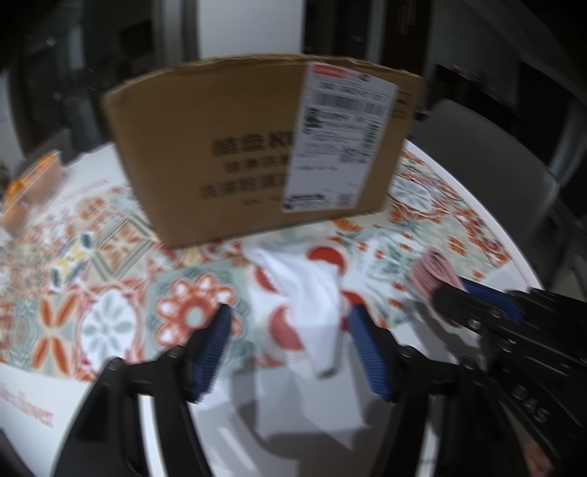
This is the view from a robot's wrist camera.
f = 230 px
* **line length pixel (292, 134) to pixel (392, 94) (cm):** 9
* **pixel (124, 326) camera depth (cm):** 14
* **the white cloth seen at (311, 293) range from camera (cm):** 15
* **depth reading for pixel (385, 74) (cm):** 12
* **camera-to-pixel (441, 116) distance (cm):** 37
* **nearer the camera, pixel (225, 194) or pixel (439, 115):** pixel (225, 194)
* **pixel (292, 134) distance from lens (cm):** 14
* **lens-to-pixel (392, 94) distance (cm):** 13
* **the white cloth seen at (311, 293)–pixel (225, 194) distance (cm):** 10
